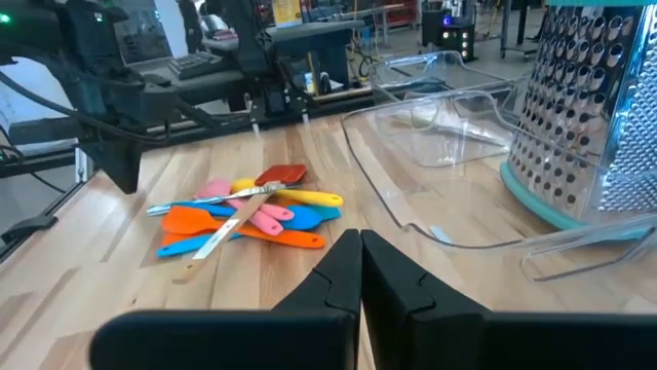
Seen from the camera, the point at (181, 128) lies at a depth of 74.0cm.
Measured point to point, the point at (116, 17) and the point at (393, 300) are 44.8cm apart.
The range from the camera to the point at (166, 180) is 55.4cm.
